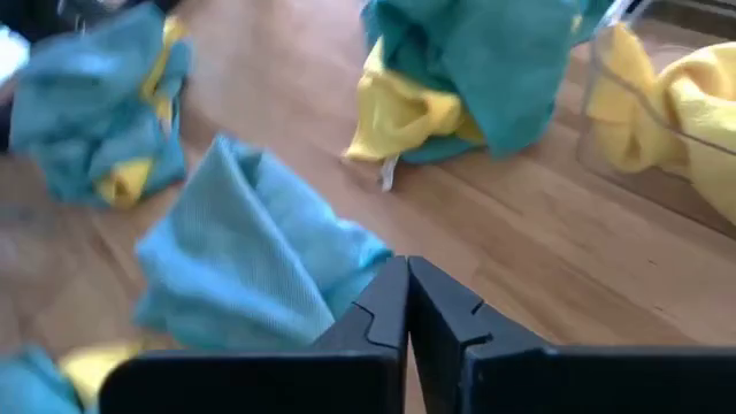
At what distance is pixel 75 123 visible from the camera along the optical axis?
0.384 m

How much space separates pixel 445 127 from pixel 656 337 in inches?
8.12

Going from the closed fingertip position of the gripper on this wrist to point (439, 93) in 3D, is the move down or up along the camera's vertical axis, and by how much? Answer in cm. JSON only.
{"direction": "up", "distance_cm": 11.1}

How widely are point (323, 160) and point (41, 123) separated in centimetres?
29.2

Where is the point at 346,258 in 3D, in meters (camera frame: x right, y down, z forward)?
(-0.021, 0.038, 0.284)

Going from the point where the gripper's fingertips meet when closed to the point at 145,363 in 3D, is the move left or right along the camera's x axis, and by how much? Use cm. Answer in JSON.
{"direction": "left", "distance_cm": 3.1}

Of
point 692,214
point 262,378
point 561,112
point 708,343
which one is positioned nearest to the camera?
point 262,378

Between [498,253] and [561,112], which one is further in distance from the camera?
[561,112]

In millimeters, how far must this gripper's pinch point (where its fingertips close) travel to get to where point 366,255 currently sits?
181

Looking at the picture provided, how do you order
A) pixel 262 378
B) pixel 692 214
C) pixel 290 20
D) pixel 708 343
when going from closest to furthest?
pixel 262 378 < pixel 708 343 < pixel 692 214 < pixel 290 20

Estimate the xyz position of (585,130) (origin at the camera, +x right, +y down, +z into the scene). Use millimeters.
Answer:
(177, -65, 310)

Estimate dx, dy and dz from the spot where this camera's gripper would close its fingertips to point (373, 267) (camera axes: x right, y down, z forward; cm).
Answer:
(-1.2, 2.7, 17.9)

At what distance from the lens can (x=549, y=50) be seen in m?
0.282

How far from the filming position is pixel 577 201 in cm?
28.7

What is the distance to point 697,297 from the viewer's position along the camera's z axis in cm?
24.1

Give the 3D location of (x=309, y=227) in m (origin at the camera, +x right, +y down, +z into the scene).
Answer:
(-0.050, 0.015, 0.291)

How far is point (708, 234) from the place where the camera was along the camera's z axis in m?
0.255

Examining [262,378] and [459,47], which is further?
[459,47]

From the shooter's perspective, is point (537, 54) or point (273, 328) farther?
point (537, 54)

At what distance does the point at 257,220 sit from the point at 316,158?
0.360ft

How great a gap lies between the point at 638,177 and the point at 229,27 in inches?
20.12

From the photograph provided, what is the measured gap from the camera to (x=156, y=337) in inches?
12.92

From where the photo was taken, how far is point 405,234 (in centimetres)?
31.2

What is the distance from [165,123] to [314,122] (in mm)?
176

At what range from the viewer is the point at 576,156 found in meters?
0.302

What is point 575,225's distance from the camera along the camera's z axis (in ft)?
0.918

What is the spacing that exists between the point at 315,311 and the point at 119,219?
0.283m
